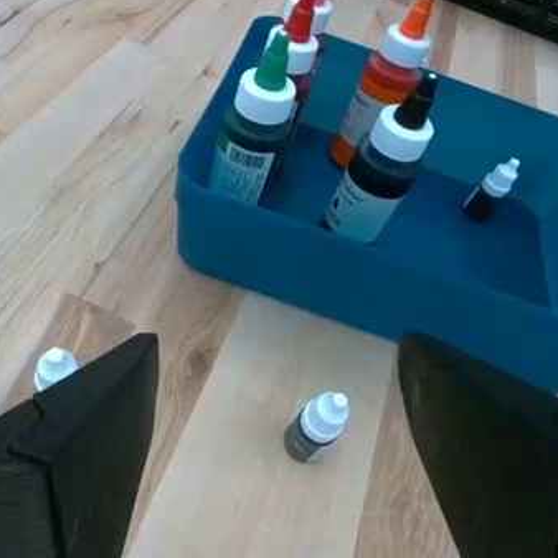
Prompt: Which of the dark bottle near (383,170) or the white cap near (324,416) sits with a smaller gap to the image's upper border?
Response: The dark bottle.

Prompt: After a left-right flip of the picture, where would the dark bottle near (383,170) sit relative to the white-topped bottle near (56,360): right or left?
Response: Left.

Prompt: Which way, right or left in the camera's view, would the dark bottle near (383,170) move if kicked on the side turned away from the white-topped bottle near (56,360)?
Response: Left.

